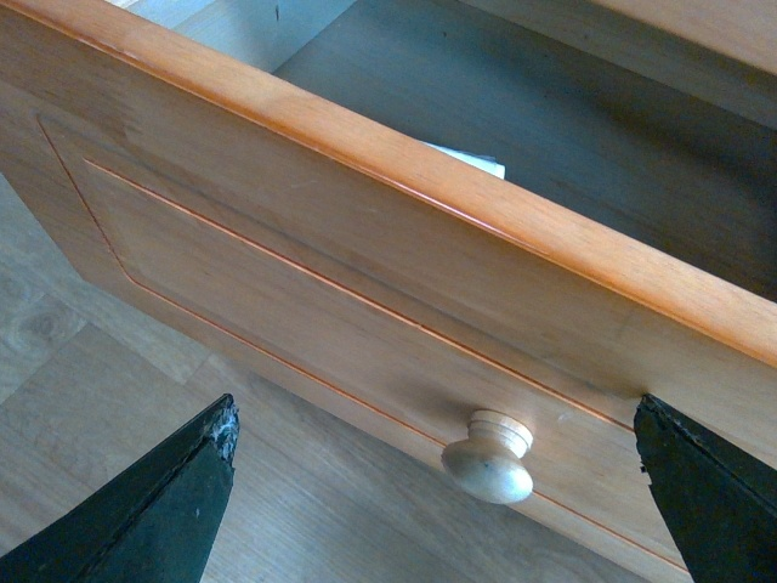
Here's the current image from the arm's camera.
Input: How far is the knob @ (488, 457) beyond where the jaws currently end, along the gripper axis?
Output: 0.005 meters
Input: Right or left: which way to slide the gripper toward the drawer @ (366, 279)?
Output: Left
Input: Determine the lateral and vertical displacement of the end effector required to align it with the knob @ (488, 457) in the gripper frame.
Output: Right 0.016 meters, then down 0.021 meters
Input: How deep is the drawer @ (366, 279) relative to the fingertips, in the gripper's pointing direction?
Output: 0.020 meters
